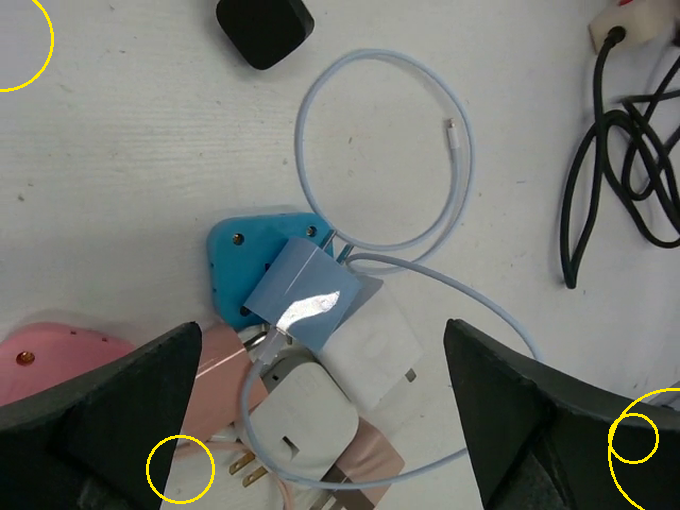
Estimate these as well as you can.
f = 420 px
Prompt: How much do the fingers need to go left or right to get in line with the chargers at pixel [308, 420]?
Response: 13 mm to the left

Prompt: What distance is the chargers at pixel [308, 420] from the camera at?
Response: 228 mm

